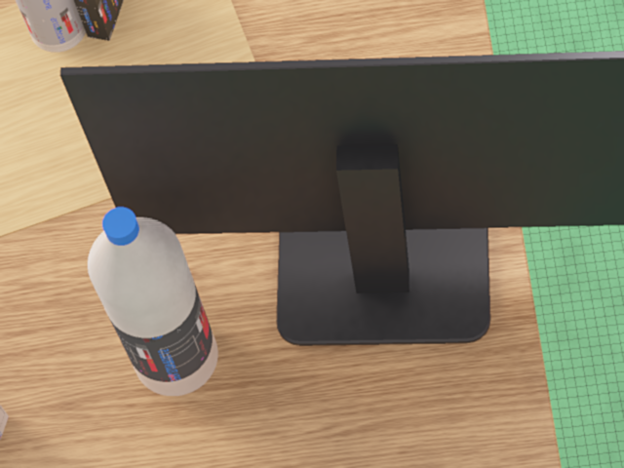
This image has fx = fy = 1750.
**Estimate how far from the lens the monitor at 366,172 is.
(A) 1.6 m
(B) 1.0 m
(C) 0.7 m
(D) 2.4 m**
(A) 1.6 m

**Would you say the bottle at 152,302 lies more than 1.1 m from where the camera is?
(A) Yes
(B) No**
(A) Yes

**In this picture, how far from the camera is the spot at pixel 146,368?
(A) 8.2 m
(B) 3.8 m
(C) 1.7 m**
(C) 1.7 m

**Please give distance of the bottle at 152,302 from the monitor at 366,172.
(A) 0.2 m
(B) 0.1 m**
(A) 0.2 m

